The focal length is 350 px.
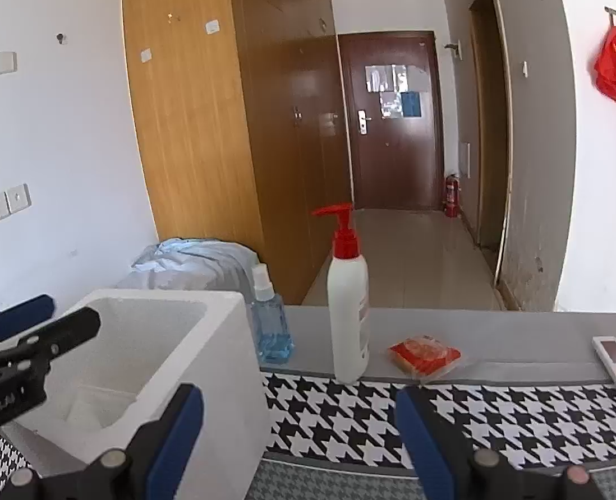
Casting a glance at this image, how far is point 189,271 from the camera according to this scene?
132.1 centimetres

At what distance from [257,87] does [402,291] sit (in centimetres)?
142.7

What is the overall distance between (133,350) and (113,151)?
1347 millimetres

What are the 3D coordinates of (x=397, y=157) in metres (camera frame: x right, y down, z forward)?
(0.964, -1.021, 3.572)

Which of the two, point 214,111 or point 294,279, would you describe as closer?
point 214,111

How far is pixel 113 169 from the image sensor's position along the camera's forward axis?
51.89 inches

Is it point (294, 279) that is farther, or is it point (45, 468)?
point (294, 279)

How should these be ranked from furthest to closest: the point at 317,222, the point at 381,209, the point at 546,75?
the point at 381,209, the point at 317,222, the point at 546,75

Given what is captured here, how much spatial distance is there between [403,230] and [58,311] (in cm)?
280.0

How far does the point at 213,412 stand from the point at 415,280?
2.127m

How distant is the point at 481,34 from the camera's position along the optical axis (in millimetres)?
1944

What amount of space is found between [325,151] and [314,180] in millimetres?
444

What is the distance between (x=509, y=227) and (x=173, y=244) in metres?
1.846

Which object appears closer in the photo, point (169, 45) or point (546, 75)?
point (546, 75)

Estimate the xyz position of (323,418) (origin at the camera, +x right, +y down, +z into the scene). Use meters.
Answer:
(0.017, 0.173, 0.325)

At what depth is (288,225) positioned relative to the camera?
1802 mm

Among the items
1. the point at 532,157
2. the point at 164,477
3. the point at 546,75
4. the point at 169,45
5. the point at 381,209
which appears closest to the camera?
the point at 164,477

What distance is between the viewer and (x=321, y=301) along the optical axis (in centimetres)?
203.0

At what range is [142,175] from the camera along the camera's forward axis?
150.7cm

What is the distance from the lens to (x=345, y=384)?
370 millimetres

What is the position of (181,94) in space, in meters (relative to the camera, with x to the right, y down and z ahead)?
(-0.538, -0.699, 1.327)

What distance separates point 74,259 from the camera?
44.48 inches

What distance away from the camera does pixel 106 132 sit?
1.263 m
